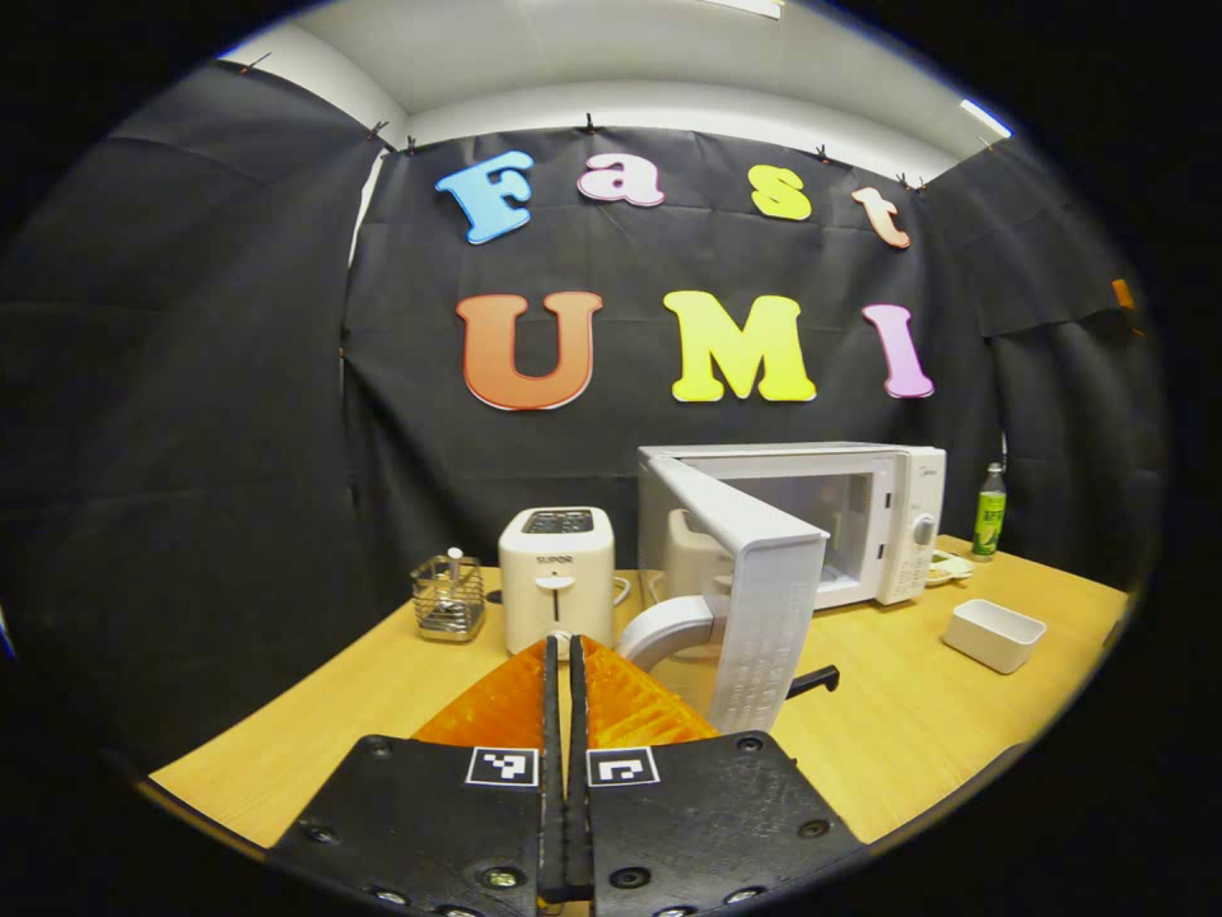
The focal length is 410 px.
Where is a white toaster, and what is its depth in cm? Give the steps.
Position in the image: (556, 545)
Endpoints: (502, 583), (612, 583)
Span in pixels = 612 - 502 = 110 px
True span: about 11.4 cm
Depth = focal length * true span / span in pixels = 410 * 11.4 / 110 = 42.5 cm
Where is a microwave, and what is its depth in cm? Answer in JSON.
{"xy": [862, 488], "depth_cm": 45.5}
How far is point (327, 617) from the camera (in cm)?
70.6
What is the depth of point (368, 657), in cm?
36.8
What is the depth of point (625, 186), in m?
0.853
